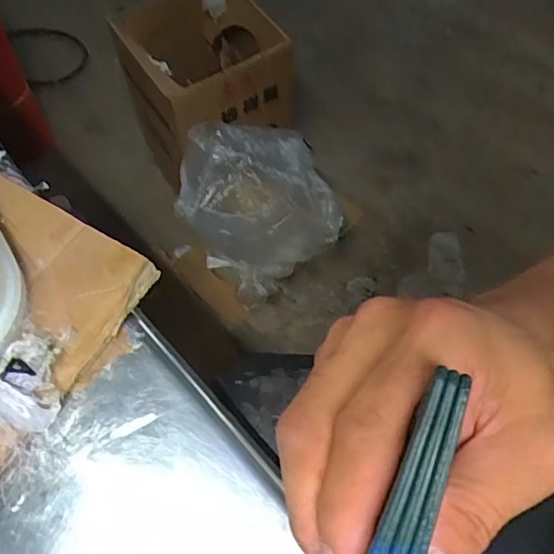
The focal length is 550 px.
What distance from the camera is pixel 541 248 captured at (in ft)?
4.151

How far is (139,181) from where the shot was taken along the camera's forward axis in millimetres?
1246

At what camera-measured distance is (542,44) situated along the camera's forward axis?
3.935 feet

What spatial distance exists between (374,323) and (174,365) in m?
0.157

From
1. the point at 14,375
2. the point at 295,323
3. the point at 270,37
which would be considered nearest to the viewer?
the point at 14,375

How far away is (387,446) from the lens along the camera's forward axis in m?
0.149

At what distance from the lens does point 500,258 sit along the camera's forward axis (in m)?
1.152

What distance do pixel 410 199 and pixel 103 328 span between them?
3.421 feet

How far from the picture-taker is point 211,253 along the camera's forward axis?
0.989 m

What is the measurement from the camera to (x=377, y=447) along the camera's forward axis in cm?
14.9

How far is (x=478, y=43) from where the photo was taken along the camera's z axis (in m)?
1.209

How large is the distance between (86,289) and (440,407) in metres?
0.232

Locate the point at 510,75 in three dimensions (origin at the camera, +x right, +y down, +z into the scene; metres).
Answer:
(0.532, -0.459, 1.244)

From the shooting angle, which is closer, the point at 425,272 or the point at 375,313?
the point at 375,313

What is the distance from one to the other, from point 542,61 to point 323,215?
697 millimetres

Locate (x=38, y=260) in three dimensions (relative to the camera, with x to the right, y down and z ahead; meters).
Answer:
(-0.142, -0.010, 0.324)

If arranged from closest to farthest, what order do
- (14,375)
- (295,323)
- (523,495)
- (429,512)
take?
(429,512) < (523,495) < (14,375) < (295,323)

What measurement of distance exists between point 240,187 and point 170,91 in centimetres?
23.5

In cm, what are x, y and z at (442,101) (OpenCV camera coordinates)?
(40.8, -43.3, 135.0)

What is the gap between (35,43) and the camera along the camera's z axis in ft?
4.014

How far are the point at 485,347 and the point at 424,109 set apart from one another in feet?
4.372

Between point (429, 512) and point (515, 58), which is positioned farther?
point (515, 58)

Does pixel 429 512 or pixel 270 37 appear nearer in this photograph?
pixel 429 512
